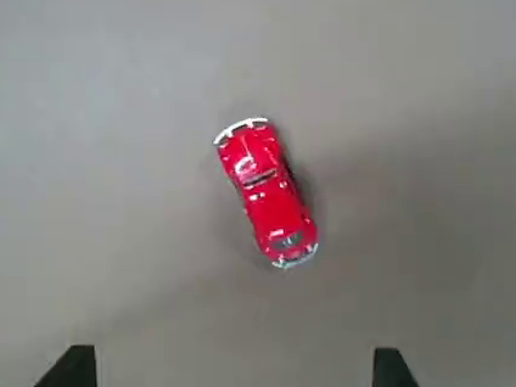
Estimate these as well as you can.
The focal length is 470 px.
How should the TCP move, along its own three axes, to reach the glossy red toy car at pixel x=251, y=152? left 0.3 cm / up 6.2 cm / forward 19.9 cm
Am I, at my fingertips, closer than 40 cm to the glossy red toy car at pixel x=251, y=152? yep
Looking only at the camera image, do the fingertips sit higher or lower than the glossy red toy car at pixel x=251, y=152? lower
